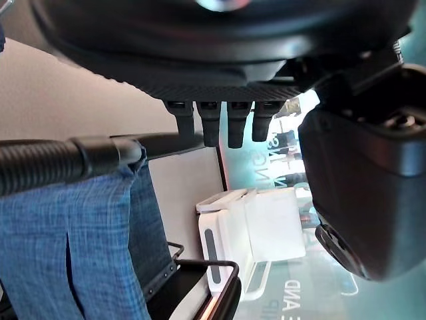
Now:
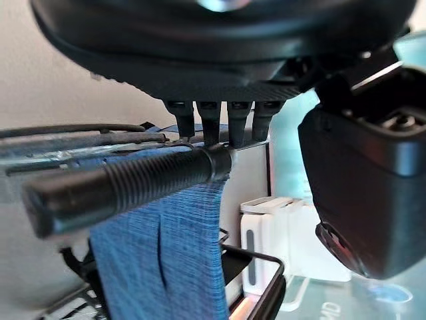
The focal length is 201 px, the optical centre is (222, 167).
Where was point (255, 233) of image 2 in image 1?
[214, 230]
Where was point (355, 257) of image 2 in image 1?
on the gripper
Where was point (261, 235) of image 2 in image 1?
[220, 232]
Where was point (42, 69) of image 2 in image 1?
out of view
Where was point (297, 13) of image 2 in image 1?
on the gripper
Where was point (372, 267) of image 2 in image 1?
on the gripper
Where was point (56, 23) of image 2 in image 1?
on the gripper
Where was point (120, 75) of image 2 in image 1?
on the gripper
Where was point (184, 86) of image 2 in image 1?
on the gripper
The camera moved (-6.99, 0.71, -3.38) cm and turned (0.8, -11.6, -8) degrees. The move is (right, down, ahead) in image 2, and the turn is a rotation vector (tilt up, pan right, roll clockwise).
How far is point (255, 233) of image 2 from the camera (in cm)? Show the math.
In image 1: (214, 230)
Lens distortion: small
Without the rotation = (214, 230) rotated by (-0.8, 11.6, 8) degrees = (246, 235)
Parallax in x = 246 - 255 = -9 px, too small to triangulate
Depth by eye ≈ 133.9 cm
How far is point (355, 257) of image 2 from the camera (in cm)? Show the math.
In image 1: it moves with the camera, so can't triangulate
Depth by eye ≈ 8.0 cm
